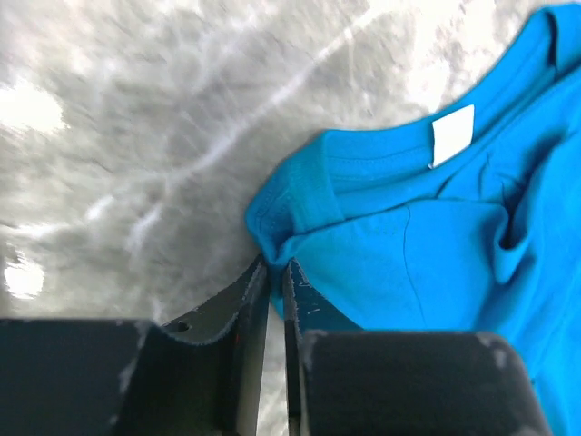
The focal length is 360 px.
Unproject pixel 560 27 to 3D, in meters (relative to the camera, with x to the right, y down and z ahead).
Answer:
(0.142, -0.101, 0.184)

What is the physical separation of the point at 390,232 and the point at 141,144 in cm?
11.7

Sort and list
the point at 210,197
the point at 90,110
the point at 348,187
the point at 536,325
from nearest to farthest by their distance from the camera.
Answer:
the point at 90,110 → the point at 210,197 → the point at 348,187 → the point at 536,325

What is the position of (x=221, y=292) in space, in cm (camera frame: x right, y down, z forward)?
(-1.9, 2.0, 10.0)

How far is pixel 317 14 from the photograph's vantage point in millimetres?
134

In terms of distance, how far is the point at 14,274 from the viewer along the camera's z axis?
115mm

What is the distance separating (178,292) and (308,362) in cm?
11.9

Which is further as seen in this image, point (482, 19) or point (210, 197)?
point (482, 19)

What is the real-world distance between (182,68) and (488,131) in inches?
6.11

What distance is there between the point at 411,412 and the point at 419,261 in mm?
169

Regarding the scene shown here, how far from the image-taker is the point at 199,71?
122 millimetres

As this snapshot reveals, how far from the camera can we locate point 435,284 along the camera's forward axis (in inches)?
7.75

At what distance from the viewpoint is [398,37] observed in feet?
0.50

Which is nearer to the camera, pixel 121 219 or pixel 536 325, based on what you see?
pixel 121 219

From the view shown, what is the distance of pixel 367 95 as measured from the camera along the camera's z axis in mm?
153

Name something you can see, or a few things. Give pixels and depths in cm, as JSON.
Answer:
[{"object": "white neck label", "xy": [452, 134], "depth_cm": 17.6}, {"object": "shirt", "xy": [436, 236], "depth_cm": 18.8}]

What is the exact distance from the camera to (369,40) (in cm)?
14.7

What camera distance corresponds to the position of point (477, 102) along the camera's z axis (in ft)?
0.59
